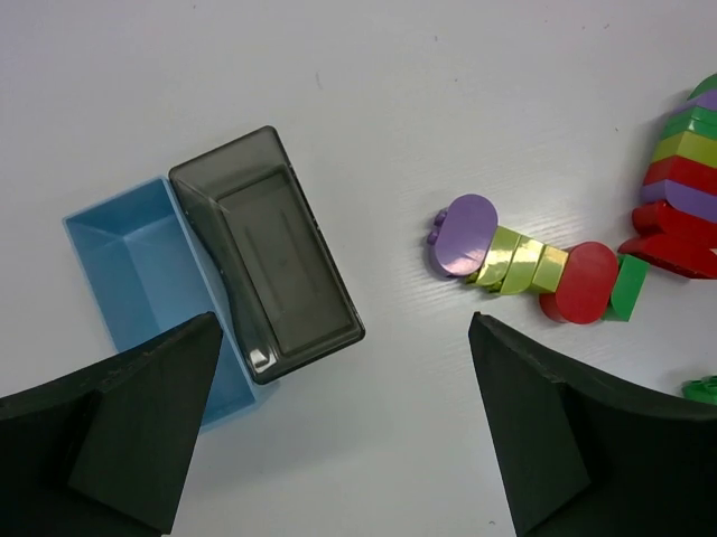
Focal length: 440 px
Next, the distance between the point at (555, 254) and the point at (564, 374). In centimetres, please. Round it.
26cm.
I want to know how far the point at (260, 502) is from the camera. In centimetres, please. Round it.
34cm.
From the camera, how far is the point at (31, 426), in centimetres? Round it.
7cm.
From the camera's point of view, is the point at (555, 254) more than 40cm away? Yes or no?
No.
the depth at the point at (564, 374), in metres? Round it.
0.09m.
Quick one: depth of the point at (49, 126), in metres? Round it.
0.37m.
